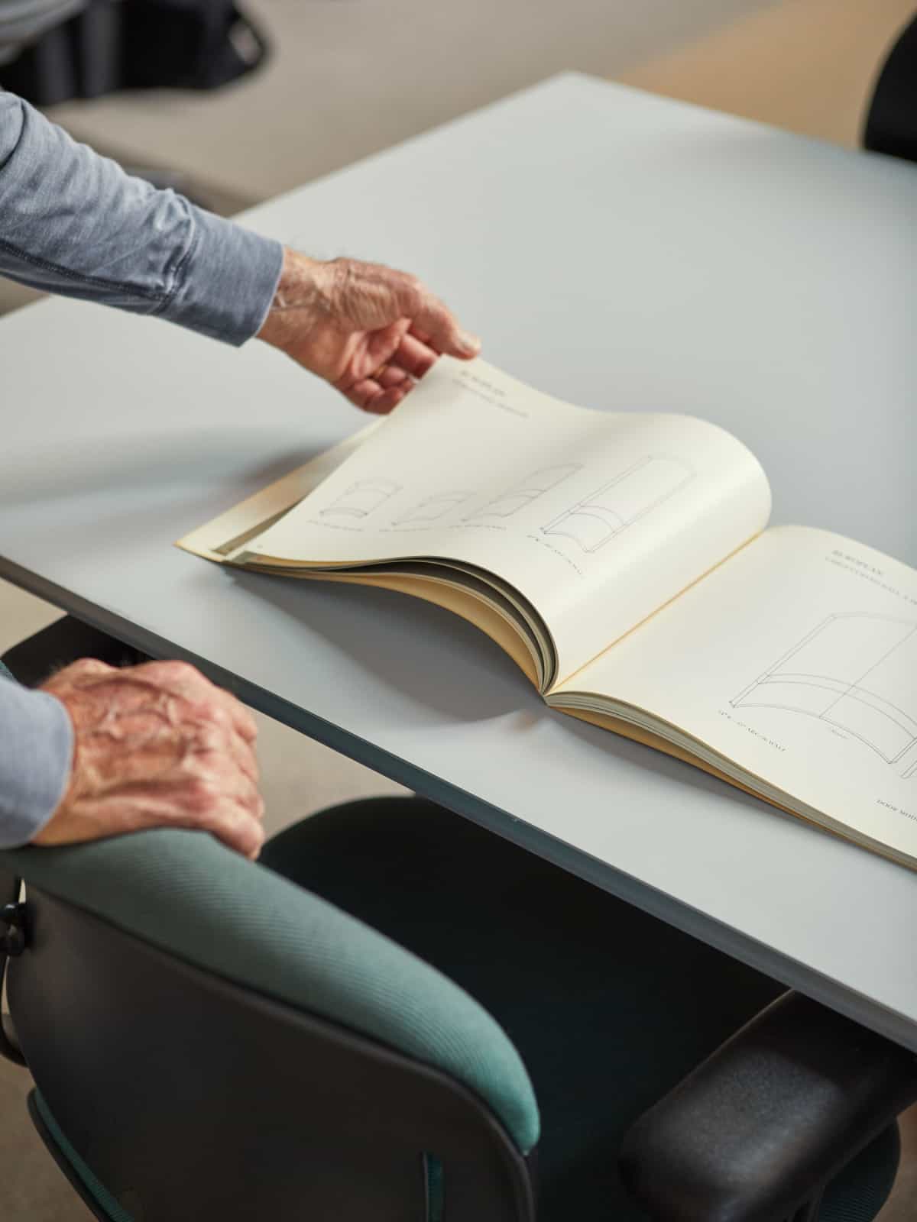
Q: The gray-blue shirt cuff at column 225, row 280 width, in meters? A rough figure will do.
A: 0.08 meters, roughly.
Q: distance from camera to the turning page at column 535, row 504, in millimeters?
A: Depth: 1393 millimeters.
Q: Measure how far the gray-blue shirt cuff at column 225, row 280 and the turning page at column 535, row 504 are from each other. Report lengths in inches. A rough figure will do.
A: Just about 12 inches.
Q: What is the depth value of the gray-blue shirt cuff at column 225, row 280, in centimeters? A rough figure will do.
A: 154 centimeters or so.
